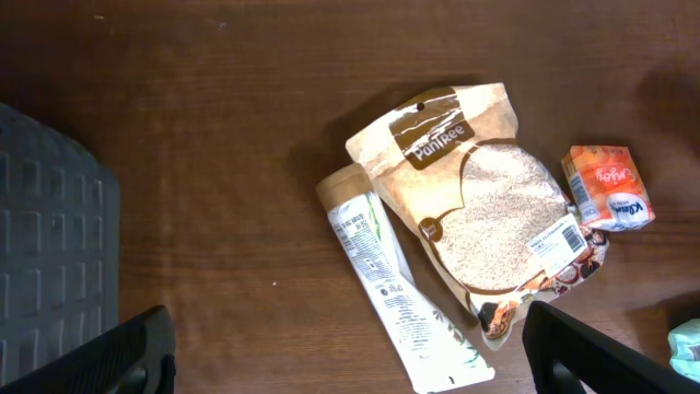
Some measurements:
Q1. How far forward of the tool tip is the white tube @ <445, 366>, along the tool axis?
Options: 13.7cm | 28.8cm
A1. 13.7cm

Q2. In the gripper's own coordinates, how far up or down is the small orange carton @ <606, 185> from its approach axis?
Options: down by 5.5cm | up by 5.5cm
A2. down by 5.5cm

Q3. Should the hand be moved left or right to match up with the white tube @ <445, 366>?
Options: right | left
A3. right

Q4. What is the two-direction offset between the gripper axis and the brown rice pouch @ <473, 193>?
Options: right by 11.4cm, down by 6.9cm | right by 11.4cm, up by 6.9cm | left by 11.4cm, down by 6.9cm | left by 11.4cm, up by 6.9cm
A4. right by 11.4cm, down by 6.9cm

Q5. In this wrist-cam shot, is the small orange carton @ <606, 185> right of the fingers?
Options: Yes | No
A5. Yes

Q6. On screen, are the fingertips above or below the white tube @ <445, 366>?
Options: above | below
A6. above

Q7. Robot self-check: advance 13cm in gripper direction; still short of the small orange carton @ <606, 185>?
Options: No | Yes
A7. Yes

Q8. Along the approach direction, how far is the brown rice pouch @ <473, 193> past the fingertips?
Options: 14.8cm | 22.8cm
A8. 22.8cm

